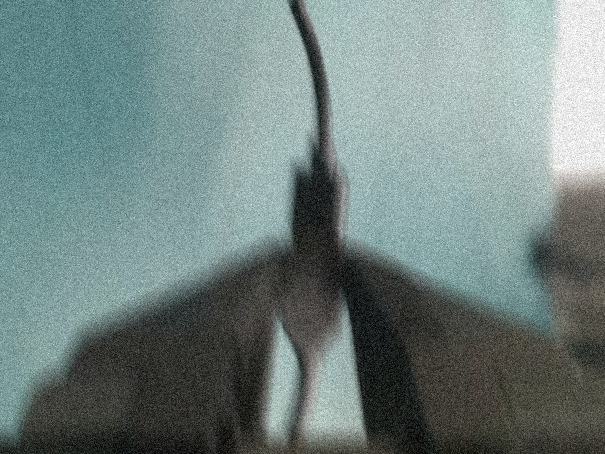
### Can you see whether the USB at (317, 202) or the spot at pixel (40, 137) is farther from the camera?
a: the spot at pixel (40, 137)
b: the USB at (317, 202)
a

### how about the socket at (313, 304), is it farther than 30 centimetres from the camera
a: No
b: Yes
a

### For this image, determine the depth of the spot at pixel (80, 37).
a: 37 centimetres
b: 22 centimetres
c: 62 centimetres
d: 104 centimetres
b

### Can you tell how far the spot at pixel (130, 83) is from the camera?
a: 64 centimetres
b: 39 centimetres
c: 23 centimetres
c

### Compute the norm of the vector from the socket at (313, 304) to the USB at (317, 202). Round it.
3 centimetres

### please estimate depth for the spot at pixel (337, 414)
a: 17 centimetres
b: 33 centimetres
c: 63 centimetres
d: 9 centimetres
b

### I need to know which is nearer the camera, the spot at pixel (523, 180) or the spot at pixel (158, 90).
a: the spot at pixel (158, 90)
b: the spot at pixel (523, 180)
a

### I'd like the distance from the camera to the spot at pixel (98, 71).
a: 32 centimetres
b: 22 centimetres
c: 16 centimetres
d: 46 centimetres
b

